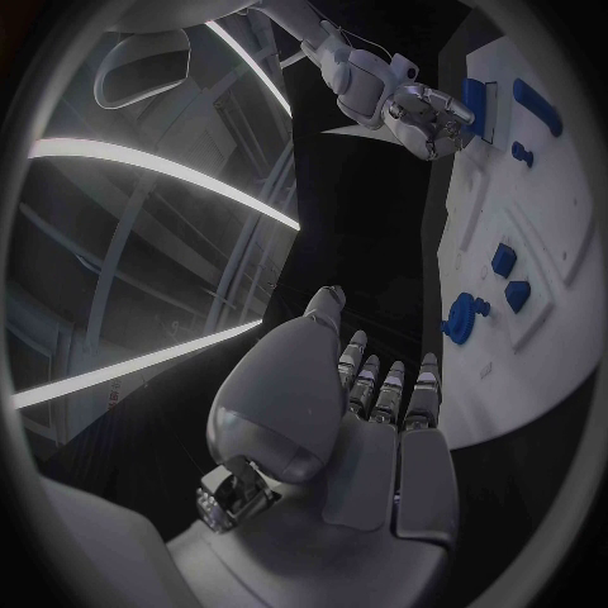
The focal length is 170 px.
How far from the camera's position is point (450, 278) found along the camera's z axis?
0.702ft

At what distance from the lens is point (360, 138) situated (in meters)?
0.933

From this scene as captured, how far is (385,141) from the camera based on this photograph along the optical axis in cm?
85.2

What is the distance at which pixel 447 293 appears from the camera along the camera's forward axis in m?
0.216

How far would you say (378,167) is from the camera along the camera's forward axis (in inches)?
39.92
